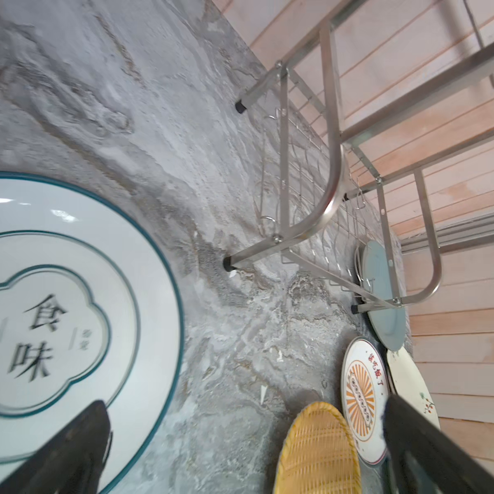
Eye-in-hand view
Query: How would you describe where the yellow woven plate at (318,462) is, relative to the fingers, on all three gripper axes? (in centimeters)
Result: Right: 9.2 cm, down: 27.9 cm and forward: 13.6 cm.
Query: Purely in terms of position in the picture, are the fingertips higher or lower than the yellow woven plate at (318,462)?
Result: Higher.
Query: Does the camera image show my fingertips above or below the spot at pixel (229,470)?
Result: Above.
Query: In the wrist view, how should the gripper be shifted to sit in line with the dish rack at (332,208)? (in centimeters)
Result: Right: 7.5 cm and up: 1.6 cm.
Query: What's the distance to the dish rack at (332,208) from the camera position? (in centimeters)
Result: 23.3 cm.
